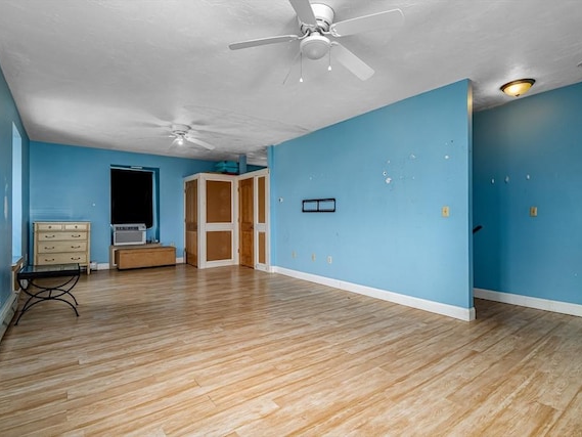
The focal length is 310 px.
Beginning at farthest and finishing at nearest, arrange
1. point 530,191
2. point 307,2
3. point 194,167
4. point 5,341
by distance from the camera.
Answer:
point 194,167 → point 530,191 → point 5,341 → point 307,2

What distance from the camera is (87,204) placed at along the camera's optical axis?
6.70 metres

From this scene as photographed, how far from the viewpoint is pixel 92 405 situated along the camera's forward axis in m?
1.82

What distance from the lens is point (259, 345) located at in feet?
8.85

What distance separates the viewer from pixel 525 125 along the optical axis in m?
3.86

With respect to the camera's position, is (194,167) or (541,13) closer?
(541,13)

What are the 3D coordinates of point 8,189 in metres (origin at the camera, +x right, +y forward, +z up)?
(-3.20, 3.48, 0.32)

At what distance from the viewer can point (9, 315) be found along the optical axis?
3.25 m

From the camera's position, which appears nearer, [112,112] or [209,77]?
[209,77]

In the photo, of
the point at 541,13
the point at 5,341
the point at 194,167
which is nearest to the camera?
the point at 541,13

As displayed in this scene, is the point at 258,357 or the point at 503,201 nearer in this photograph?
the point at 258,357

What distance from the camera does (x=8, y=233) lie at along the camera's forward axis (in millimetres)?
3548

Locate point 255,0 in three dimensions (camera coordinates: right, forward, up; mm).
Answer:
(-244, 2094, 1488)

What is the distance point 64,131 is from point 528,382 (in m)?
7.01

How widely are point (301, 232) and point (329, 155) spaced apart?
1528mm

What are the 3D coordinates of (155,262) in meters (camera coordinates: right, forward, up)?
(-3.04, 6.91, -0.99)

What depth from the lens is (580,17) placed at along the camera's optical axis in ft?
7.52

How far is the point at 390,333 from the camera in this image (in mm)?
2967

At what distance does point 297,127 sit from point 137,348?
3969 millimetres

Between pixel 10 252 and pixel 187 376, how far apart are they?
10.4ft

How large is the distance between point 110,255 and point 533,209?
7744 mm

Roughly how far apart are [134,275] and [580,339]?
6549 millimetres

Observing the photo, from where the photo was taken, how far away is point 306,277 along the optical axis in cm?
556
